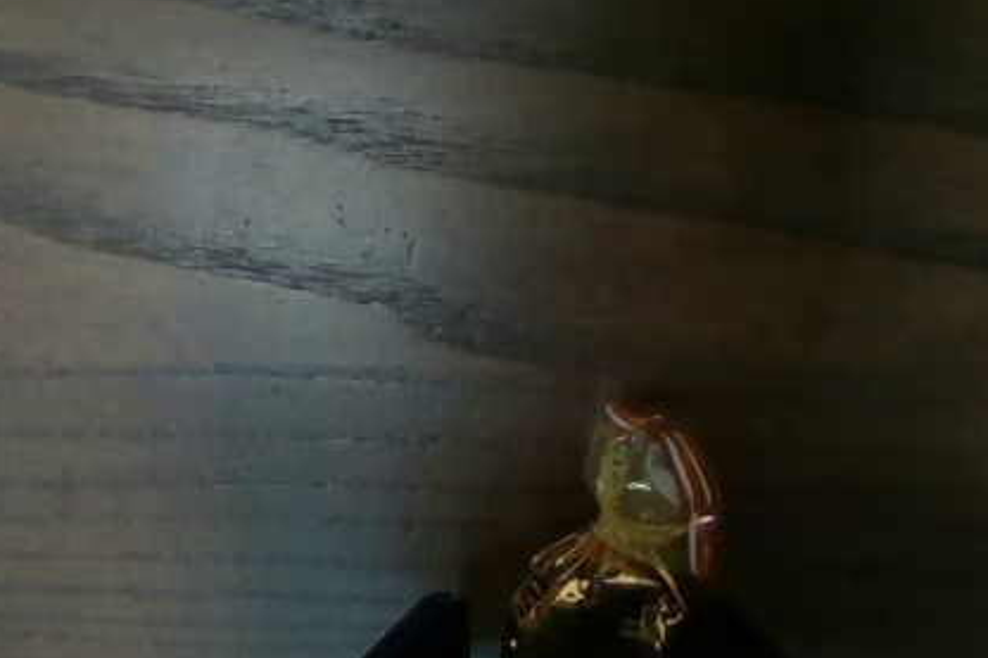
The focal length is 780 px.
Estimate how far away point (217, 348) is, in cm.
9.5
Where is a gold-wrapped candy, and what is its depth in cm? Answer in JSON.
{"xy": [597, 609], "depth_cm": 8.7}
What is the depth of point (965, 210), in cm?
9.2
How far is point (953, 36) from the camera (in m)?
0.088
